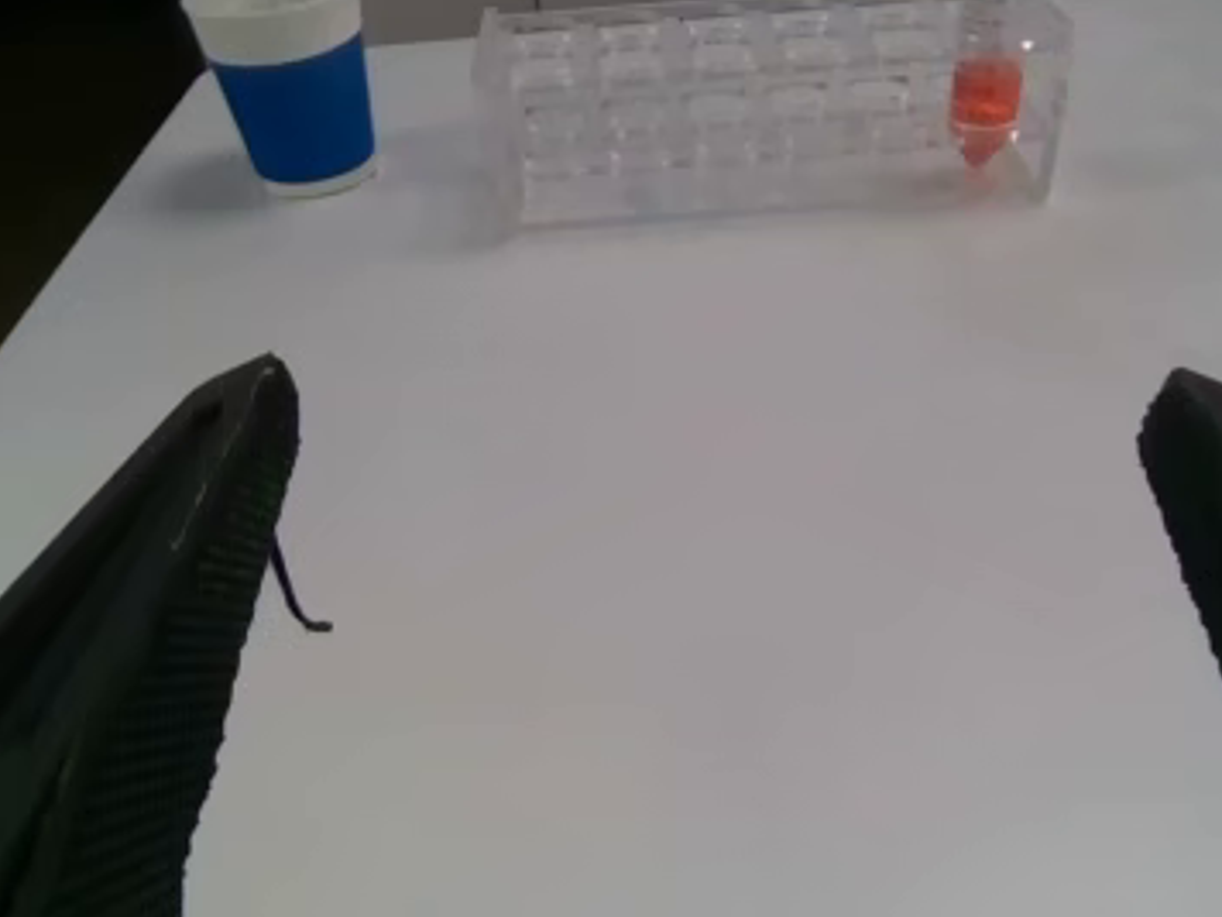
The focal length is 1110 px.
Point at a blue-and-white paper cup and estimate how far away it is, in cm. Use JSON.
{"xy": [272, 12], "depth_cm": 46.5}
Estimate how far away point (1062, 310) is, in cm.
41.0
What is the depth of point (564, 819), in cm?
27.3
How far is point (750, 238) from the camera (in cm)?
46.5
